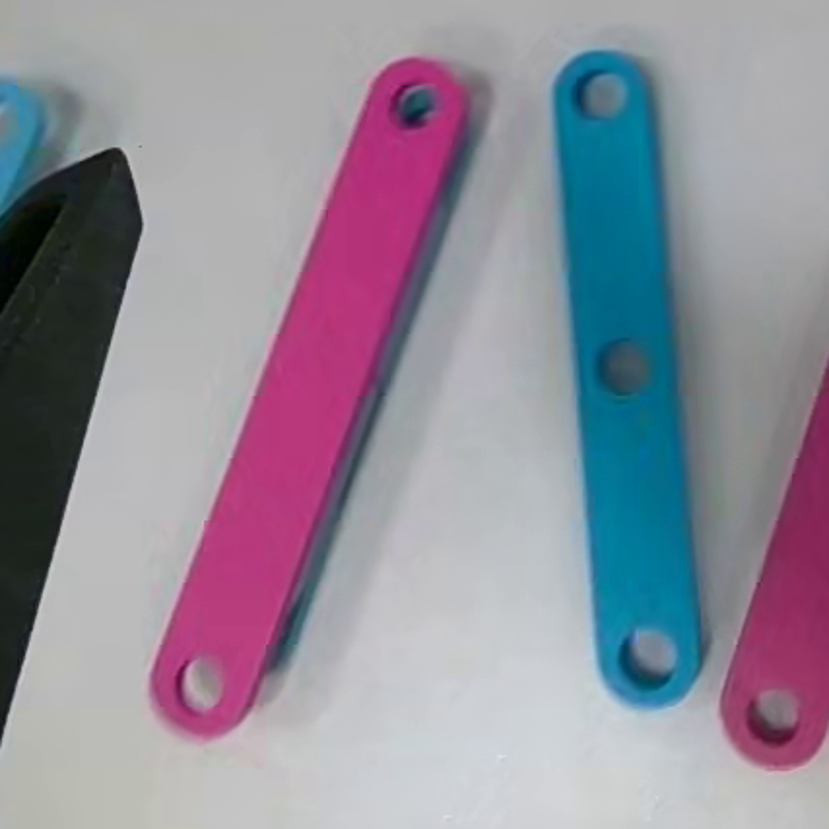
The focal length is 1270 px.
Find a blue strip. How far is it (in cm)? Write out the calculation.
Position in the image: (639, 523)
Edge pixels: (603, 50), (655, 705)
Apparent size = sqrt((655 - 603)^2 + (705 - 50)^2) = 657 px
Physical size ≈ 11.6 cm
Depth = focal length * physical size / apparent size = 1270 * 11.6 / 657 = 22.4 cm
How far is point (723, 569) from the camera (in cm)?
22.0
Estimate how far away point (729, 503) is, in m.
0.222
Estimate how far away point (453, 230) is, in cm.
24.3
